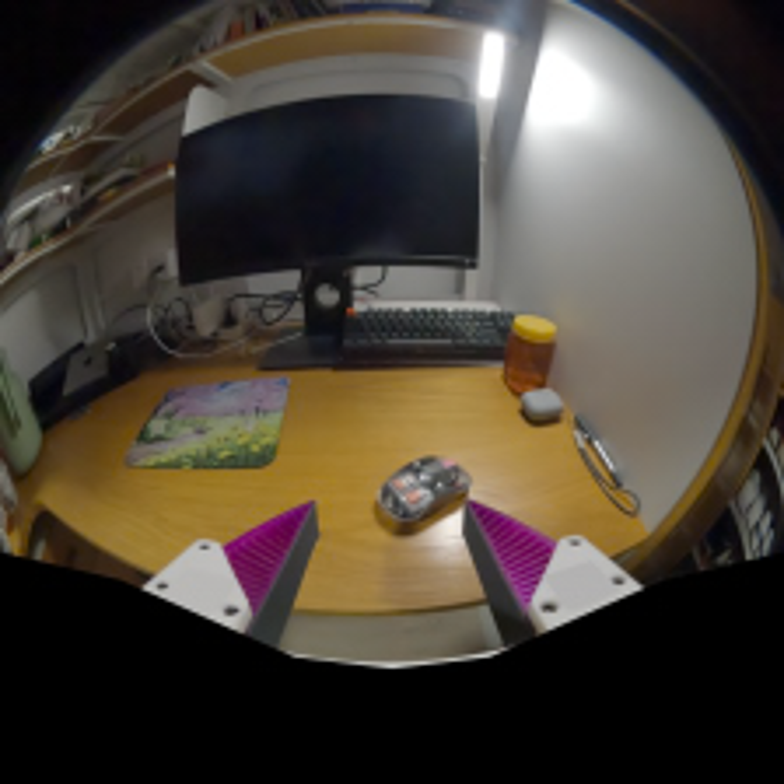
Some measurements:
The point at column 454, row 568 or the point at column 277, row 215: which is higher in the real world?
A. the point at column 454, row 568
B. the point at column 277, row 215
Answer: B
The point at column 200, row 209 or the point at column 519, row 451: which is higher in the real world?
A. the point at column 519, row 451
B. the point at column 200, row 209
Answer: B
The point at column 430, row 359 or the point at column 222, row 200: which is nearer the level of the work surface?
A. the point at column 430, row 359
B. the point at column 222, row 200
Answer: A
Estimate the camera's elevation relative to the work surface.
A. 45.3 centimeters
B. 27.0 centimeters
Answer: B
